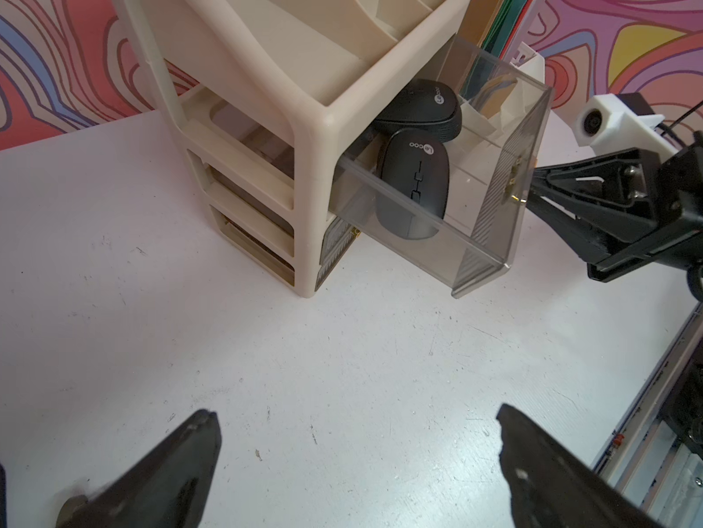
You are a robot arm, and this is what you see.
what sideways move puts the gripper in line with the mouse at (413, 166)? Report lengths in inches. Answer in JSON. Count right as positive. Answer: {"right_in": 1.8}
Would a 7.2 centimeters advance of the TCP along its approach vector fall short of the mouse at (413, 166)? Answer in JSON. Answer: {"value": true}
